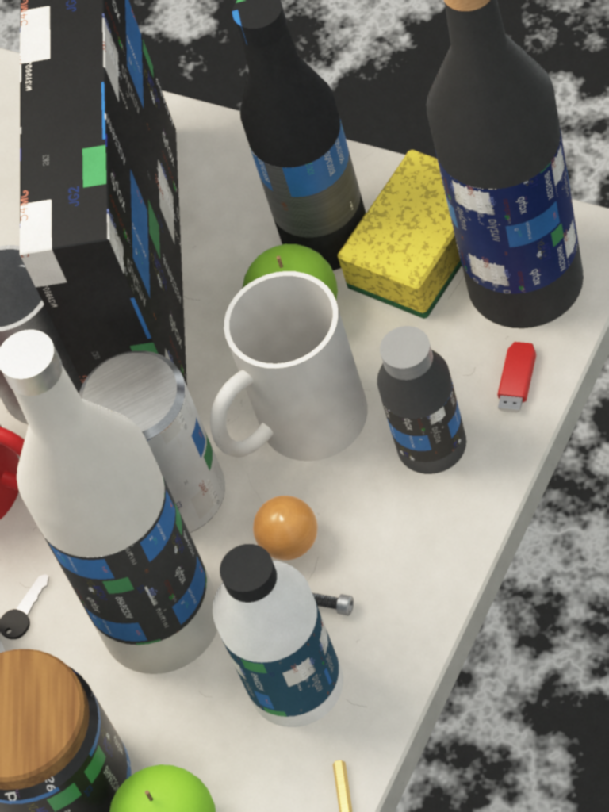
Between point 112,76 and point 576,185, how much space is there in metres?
1.010

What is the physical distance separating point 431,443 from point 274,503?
0.103 m

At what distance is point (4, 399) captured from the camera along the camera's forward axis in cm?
162.1

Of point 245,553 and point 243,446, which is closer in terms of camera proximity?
point 245,553

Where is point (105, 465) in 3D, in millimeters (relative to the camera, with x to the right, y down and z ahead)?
(-108, 32, 1351)

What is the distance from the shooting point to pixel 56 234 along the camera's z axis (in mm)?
1448

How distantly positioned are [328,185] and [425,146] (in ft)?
3.124

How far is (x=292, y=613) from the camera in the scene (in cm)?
139.5

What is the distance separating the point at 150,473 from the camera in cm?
138.0

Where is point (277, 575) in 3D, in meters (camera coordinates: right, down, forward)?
(-0.015, 0.095, 1.391)

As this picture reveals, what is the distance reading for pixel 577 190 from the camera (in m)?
2.458

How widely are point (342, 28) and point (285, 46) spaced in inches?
45.16

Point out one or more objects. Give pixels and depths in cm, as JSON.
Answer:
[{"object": "mug", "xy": [298, 392], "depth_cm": 151.2}, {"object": "plug", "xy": [516, 376], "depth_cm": 157.5}]

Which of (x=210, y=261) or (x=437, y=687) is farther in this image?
(x=210, y=261)

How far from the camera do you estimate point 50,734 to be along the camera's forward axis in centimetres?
139.4

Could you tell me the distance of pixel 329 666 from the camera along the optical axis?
145.7 centimetres

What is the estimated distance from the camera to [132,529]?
1.385 metres

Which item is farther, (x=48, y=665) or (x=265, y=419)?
(x=265, y=419)
